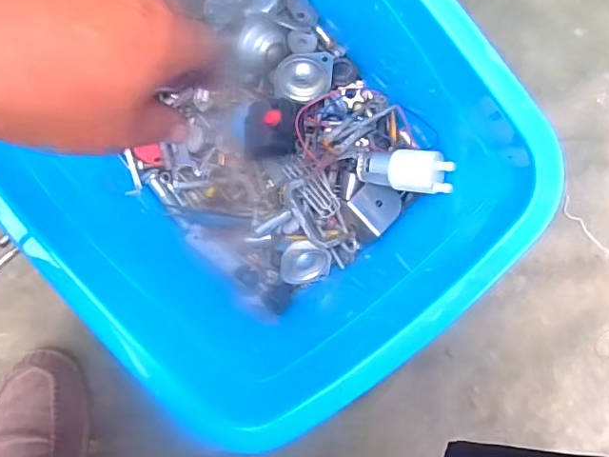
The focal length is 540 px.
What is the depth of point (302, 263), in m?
0.493
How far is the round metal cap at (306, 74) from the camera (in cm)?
48.6
